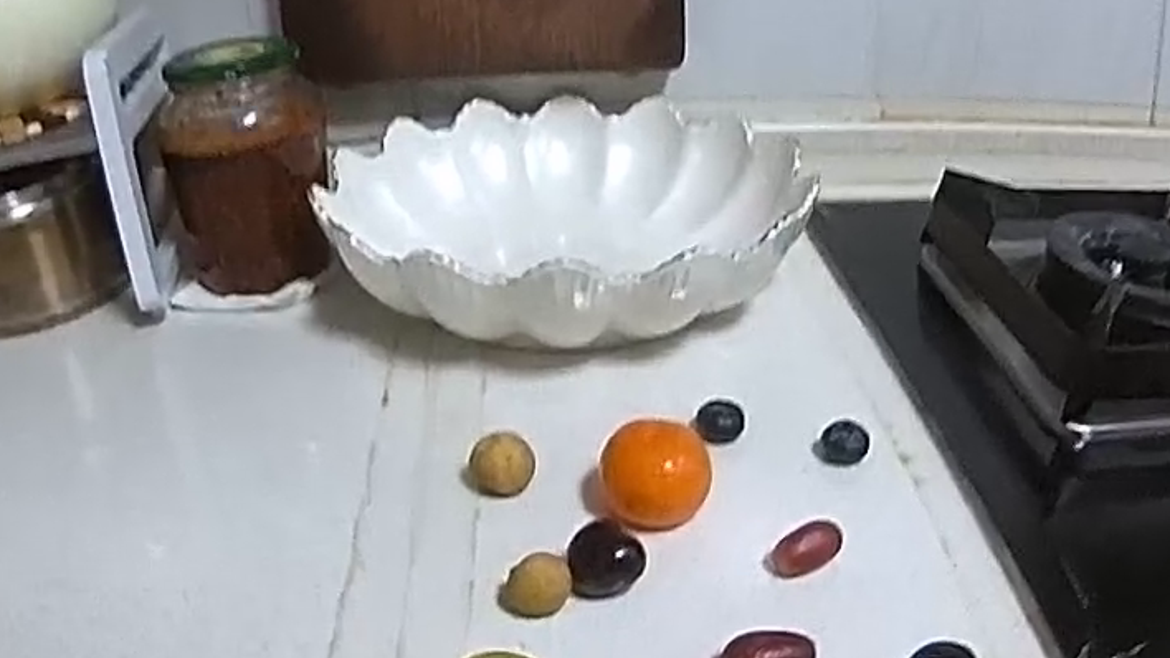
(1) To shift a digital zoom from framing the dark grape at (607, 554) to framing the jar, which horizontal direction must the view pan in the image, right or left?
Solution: Left.
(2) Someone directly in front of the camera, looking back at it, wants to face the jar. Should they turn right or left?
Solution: Right.
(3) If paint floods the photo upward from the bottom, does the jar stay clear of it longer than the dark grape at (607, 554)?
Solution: Yes.
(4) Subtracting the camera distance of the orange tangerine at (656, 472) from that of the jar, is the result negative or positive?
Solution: Positive.
